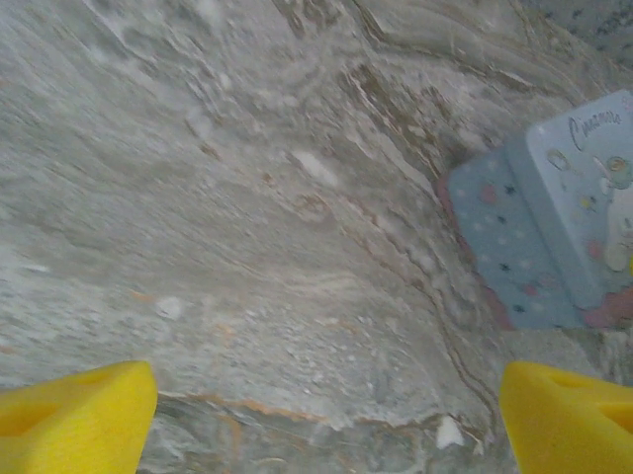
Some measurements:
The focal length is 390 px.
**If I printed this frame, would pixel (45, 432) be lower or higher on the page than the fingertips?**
lower

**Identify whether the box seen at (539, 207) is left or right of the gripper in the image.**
right

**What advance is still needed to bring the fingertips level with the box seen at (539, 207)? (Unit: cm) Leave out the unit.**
14.5

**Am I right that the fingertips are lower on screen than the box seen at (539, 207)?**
yes

